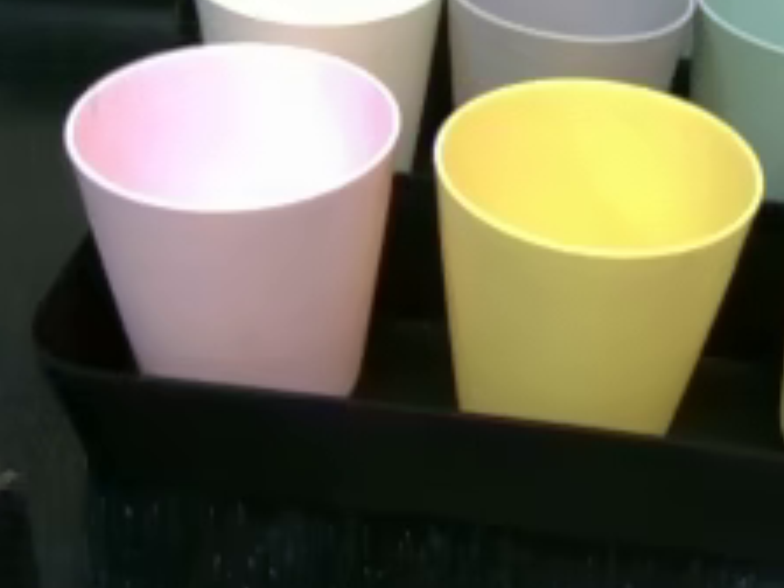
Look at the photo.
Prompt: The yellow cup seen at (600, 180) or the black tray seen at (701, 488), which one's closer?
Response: Pretty sure it's the black tray.

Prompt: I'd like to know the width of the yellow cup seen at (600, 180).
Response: Best guess: 6.4 centimetres.

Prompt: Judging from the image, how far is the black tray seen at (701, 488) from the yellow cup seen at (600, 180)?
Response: Roughly 8.5 centimetres in a straight line.

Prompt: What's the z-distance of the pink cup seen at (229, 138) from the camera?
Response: 29.5 centimetres or so.

